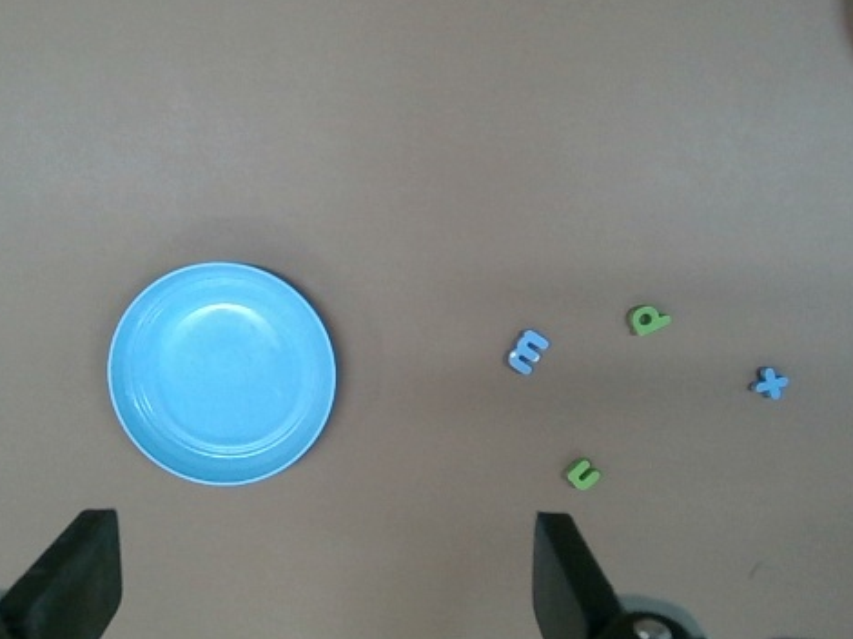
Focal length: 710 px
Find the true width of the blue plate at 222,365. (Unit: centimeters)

19.8 centimeters

